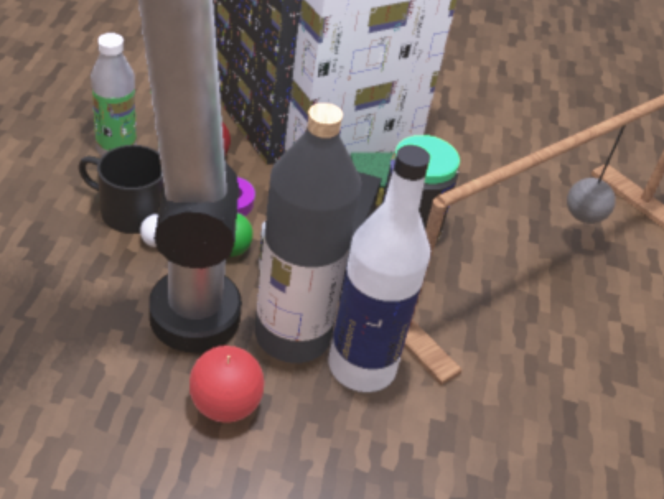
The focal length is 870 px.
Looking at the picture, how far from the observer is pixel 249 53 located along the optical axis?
114.5 centimetres

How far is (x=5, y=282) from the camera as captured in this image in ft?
3.271

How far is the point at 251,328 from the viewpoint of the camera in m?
0.998

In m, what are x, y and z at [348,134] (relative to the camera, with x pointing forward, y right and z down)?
(1.160, 0.021, -0.153)

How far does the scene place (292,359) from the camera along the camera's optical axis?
96.8cm

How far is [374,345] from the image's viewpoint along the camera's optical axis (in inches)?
35.45

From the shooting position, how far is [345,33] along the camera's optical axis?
103.4cm

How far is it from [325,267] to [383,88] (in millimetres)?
355

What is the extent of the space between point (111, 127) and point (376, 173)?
0.357m

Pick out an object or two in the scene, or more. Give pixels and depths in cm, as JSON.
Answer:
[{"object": "ball", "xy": [590, 201], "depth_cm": 108.7}, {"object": "box", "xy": [256, 20], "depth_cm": 109.8}, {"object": "bottle", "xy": [112, 96], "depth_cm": 109.7}]

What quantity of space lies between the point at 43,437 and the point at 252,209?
407 millimetres

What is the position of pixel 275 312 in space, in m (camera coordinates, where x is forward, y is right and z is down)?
(0.922, -0.060, 0.066)

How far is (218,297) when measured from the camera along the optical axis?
0.948m

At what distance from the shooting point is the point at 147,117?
124.4 cm
